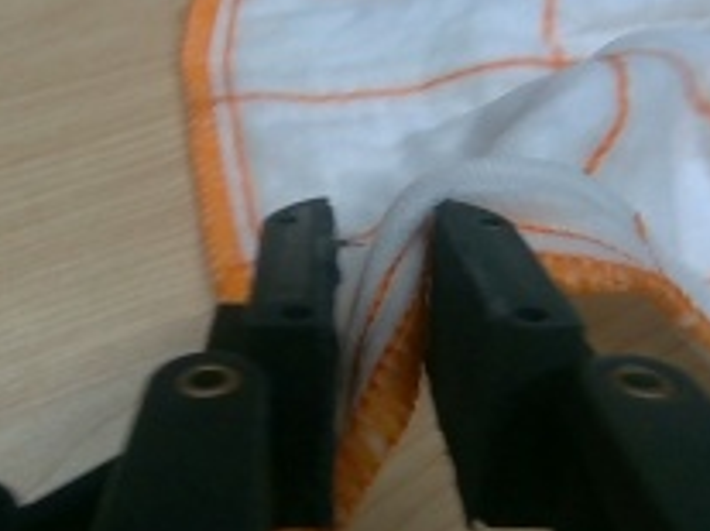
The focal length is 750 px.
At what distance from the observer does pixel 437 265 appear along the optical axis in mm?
99

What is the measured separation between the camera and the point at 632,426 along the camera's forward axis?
0.066m

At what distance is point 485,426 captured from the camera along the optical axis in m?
0.077

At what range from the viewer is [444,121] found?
18.1 centimetres

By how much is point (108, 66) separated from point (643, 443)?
0.168 metres

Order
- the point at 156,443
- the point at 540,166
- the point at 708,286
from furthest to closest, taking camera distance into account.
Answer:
the point at 708,286
the point at 540,166
the point at 156,443

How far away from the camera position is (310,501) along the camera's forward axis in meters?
0.079

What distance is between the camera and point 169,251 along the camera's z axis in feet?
0.533

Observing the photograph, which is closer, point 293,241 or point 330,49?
point 293,241

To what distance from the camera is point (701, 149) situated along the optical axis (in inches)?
6.73

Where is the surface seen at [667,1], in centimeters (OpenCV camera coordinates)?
(8.5, -7.3, 20.6)

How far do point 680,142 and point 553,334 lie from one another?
0.369 ft

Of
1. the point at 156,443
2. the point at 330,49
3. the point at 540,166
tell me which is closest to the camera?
the point at 156,443

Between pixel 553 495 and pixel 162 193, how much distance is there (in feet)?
0.391

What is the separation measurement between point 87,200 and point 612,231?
0.373 ft

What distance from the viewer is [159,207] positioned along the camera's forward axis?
0.168 meters

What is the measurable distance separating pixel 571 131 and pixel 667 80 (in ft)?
0.094

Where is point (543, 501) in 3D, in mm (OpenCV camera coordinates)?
(20, 25, 80)

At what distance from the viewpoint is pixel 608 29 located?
0.200 m

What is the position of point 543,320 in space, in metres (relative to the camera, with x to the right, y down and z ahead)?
(0.019, 0.006, 0.078)

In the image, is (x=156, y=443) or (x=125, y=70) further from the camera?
(x=125, y=70)

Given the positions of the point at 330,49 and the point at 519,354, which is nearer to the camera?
the point at 519,354

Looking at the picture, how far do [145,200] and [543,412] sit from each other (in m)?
0.118
